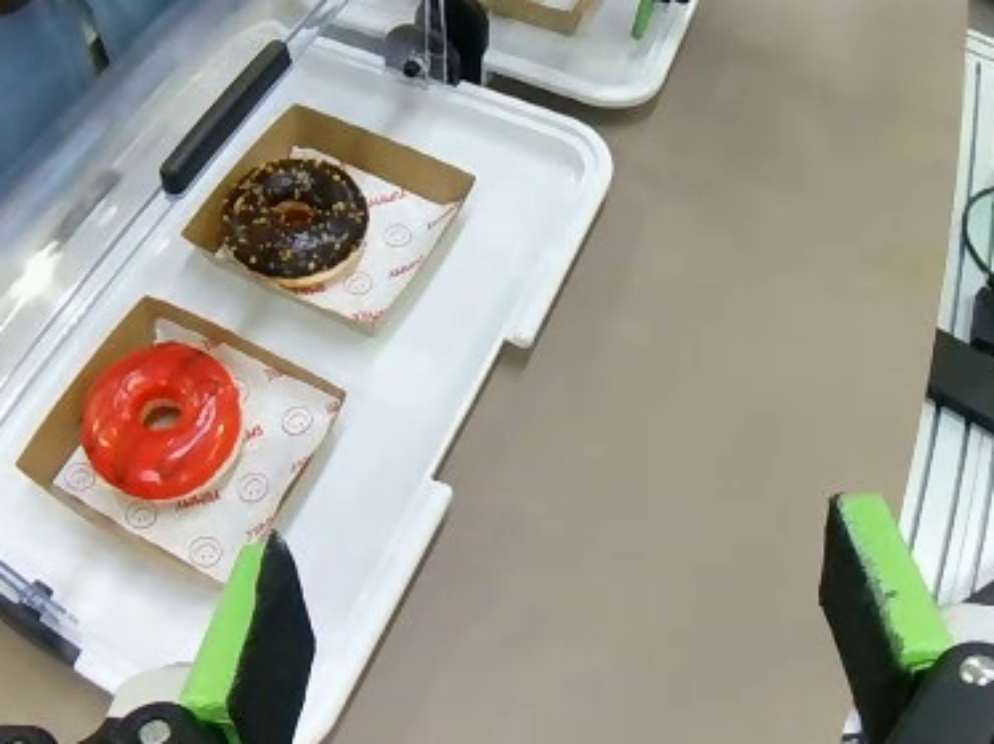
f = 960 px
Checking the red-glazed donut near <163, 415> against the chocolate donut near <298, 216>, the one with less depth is the red-glazed donut.
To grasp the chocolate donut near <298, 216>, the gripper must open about nine centimetres.
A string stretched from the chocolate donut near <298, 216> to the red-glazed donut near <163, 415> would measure fifteen centimetres.
